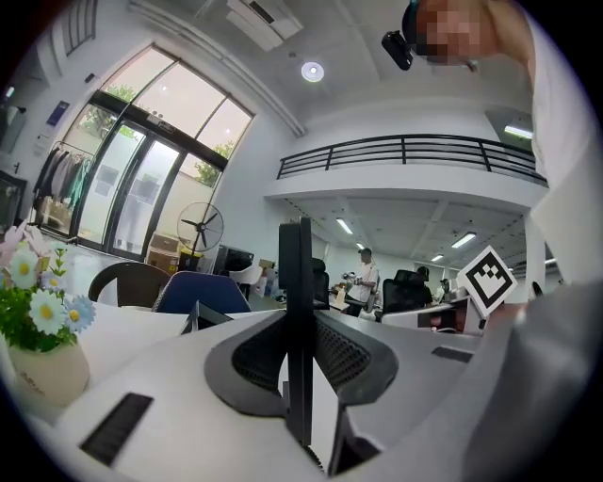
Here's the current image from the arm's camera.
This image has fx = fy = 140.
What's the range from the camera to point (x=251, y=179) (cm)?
Maybe 318.9 cm.
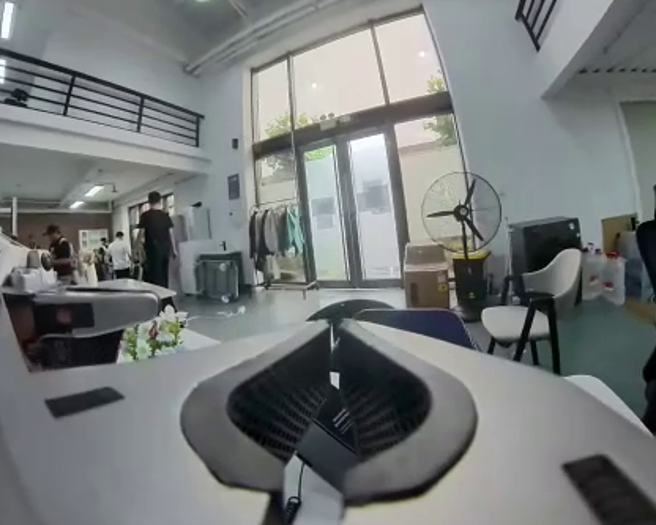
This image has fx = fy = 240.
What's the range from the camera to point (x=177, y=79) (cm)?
Maybe 335.2 cm.
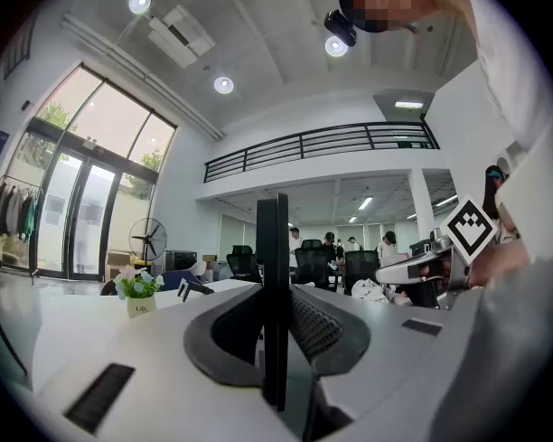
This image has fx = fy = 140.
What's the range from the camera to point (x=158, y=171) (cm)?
Maybe 271.3 cm.
